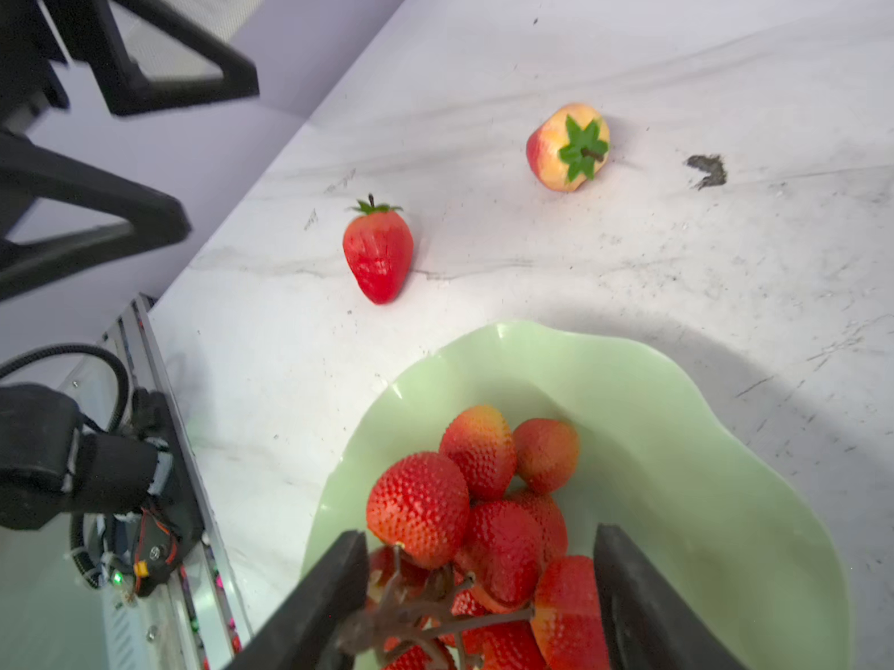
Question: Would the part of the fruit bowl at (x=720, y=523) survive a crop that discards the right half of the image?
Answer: no

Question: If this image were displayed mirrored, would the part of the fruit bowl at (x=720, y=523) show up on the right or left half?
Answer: left

